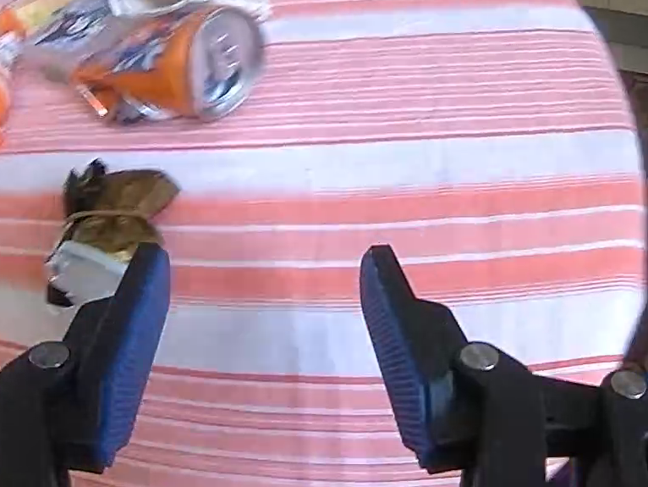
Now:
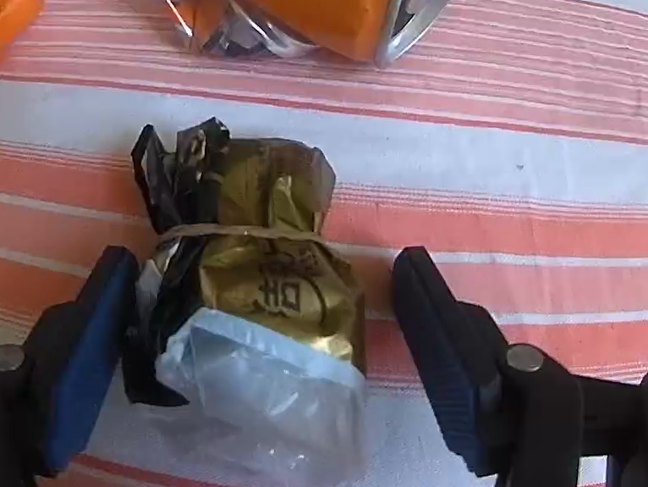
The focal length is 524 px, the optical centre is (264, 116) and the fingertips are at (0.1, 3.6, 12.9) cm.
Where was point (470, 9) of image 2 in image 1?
[301, 64]
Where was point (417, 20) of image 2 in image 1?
[242, 82]
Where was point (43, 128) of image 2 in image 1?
[19, 181]
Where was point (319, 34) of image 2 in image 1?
[157, 105]
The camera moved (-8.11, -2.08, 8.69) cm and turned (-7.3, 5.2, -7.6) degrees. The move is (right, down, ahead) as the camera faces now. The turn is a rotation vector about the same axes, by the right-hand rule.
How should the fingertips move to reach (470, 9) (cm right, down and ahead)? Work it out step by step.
In image 1: (301, 64)
Lens distortion: large, but it has little effect on this depth
Without the rotation = (301, 64) rotated by (7.3, -5.2, 7.6) degrees = (265, -2)
Shift in x = 265 - 470 = -205 px
Pixels from centre = 265 - 264 = 1 px
Depth = (focal length · move right - pixels from centre · move ahead) / shift = (524 · (-8.11) - 1 · 8.69) / (-205) = (-4249.64 - 8.69) / (-205) = -4258.33 / (-205) = 20.8 cm
Right of the camera ≈ 8.8 cm
Down from the camera ≈ -4.5 cm
From the fingertips = (right, down, depth) - fingertips = (8.8, -4.5, 20.8) - (0.1, 3.6, 12.9) = (8.7, -8.1, 7.9) cm
If I closed now, would that point be between the fingertips? no
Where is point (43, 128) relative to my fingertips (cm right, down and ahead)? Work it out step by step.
In image 1: (19, 181)
Lens distortion: too large to triangulate
Depth by eye ≈ 15.3 cm
Right of the camera ≈ -6.9 cm
Down from the camera ≈ 0.4 cm
From the fingertips = (right, down, depth) - fingertips = (-6.9, 0.4, 15.3) - (0.1, 3.6, 12.9) = (-7.0, -3.2, 2.4) cm
If I closed now, would that point be between the fingertips? no
